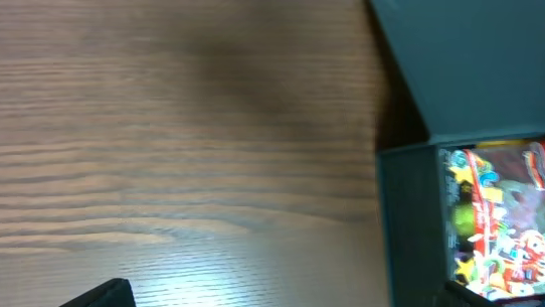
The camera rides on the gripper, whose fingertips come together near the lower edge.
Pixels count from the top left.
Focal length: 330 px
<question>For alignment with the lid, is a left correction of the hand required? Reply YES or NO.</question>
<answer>NO.</answer>
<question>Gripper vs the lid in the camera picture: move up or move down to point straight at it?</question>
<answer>Up.</answer>
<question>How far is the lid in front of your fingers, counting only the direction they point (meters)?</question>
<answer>0.18 meters.</answer>
